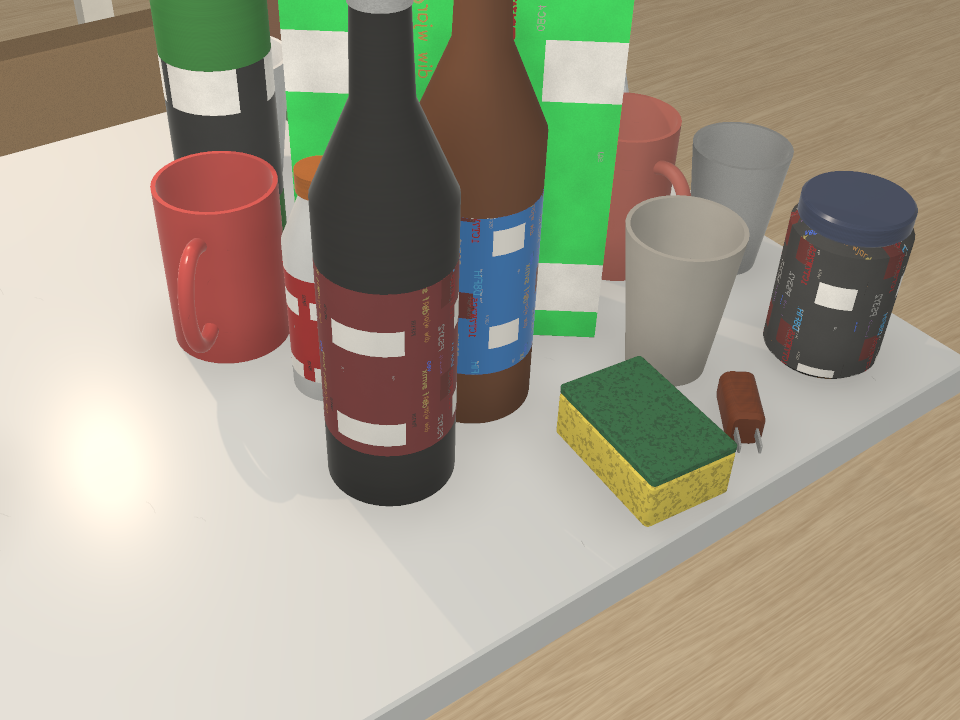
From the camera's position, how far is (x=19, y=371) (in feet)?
2.434

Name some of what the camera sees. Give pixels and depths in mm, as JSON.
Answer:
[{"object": "mug", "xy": [222, 254], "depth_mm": 701}, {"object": "sponge", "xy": [645, 440], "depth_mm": 651}]

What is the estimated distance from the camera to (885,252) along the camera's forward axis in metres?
0.695

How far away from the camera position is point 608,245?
2.700 feet

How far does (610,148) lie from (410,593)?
0.955ft

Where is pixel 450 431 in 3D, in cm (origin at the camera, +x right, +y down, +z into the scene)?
(-1.7, 4.1, 65.4)

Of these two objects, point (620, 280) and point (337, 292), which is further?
point (620, 280)

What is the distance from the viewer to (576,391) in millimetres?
683

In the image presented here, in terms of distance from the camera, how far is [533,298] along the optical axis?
68.6 cm

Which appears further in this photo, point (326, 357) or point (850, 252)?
point (850, 252)

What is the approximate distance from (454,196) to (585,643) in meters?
1.238

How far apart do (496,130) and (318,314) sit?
0.439 ft

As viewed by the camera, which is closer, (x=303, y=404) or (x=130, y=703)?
(x=130, y=703)

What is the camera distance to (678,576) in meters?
1.787

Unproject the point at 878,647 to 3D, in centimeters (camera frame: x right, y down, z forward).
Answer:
(58.9, 42.5, 169.3)

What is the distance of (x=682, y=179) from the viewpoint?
2.534 feet

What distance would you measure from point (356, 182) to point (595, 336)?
295 millimetres

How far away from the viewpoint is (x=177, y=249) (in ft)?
2.311
